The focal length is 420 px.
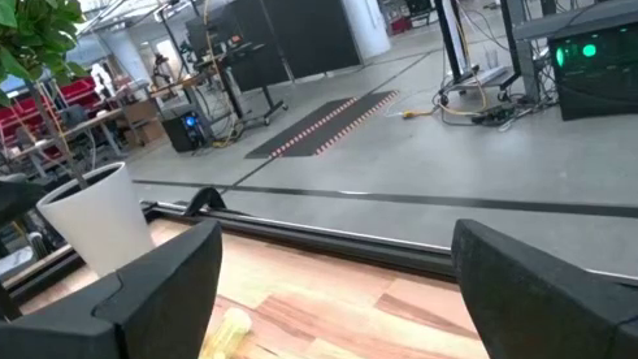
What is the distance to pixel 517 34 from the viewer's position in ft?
8.61

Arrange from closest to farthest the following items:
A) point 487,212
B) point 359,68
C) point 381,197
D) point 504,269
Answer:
point 504,269, point 487,212, point 381,197, point 359,68

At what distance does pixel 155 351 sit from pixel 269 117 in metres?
5.45

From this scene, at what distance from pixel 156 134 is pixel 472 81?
4.54m

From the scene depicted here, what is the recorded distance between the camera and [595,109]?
97.60 inches

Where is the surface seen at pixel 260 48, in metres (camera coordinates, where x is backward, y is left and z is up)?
(-5.475, 0.775, 1.719)

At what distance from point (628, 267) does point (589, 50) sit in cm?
143.2

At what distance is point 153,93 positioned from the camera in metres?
5.40

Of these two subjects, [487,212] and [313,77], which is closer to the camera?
[487,212]

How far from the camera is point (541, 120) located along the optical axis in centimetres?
272.0

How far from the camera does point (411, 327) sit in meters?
0.33

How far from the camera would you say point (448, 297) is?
349 millimetres

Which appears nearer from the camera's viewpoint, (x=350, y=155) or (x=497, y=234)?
(x=497, y=234)

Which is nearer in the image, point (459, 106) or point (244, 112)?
point (459, 106)

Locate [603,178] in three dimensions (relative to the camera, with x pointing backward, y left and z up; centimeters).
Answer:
(-192.6, -125.9, 0.4)

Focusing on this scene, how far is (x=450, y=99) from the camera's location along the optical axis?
3635 millimetres

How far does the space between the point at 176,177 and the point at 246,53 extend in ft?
6.17

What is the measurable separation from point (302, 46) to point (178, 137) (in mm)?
2036

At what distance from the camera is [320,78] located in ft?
20.46

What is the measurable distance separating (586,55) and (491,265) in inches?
109.66

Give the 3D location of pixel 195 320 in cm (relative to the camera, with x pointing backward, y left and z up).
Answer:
(-8.8, 2.6, -2.9)

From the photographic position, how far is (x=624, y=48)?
225.9 cm

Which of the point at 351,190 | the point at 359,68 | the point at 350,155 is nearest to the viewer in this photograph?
the point at 351,190
